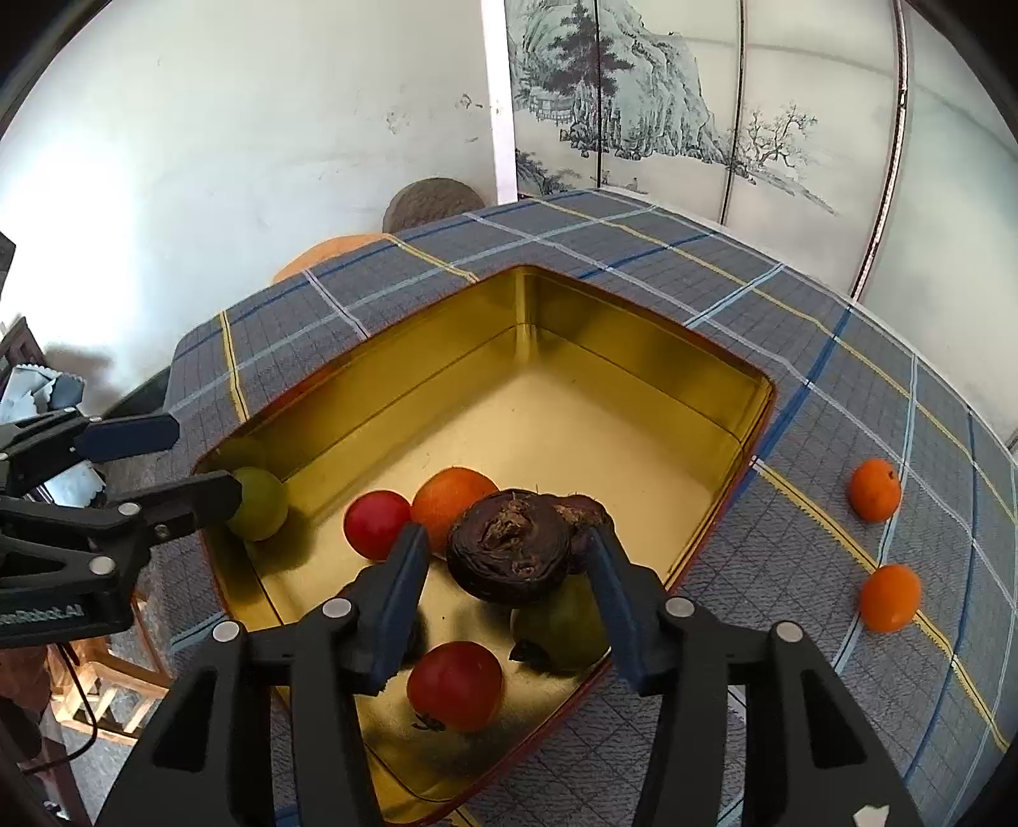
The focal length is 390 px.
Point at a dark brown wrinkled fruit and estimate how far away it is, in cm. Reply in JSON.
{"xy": [509, 550], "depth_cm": 10.3}
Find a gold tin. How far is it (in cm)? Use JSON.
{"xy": [636, 331], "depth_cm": 20.8}
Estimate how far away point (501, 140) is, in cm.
136.6
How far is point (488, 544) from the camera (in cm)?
10.4
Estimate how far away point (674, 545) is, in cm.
15.9
